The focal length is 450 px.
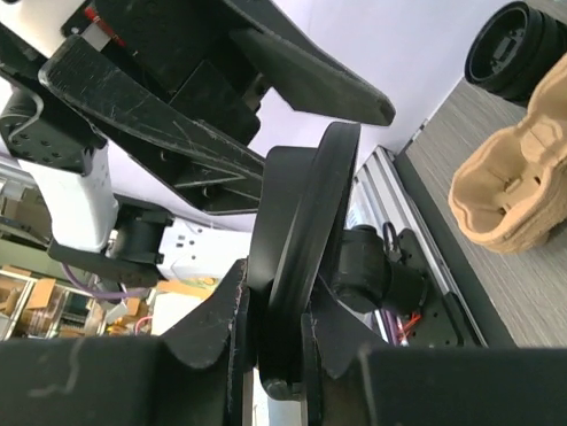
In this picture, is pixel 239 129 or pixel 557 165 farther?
pixel 557 165

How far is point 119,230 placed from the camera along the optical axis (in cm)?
52.4

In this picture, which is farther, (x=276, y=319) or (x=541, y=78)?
(x=541, y=78)

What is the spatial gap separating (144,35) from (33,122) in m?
0.14

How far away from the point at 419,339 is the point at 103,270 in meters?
0.38

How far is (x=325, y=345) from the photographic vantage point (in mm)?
79

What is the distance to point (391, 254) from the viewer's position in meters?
0.63

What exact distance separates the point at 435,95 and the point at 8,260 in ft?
13.68

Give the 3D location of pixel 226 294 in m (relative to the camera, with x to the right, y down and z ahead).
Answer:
(-0.014, 0.020, 0.110)

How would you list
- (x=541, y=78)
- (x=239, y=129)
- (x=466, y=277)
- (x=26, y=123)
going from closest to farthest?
(x=239, y=129) → (x=26, y=123) → (x=541, y=78) → (x=466, y=277)

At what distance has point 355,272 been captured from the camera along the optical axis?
19.39 inches

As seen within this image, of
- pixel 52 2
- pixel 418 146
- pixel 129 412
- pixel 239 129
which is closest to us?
pixel 129 412

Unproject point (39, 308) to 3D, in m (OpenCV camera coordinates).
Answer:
(-2.091, 0.818, 3.841)

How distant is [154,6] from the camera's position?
0.641 feet

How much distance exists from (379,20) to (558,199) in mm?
404

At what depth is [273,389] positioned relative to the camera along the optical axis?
112 mm

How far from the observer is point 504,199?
1.492 ft

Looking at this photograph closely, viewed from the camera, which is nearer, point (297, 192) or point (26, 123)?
point (297, 192)

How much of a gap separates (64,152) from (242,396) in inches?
11.39

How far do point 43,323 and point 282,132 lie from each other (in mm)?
3823

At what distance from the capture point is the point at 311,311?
100 mm

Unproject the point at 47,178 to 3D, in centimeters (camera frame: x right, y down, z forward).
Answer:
(-19.6, -2.9, 37.3)

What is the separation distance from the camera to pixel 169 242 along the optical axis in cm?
52.5
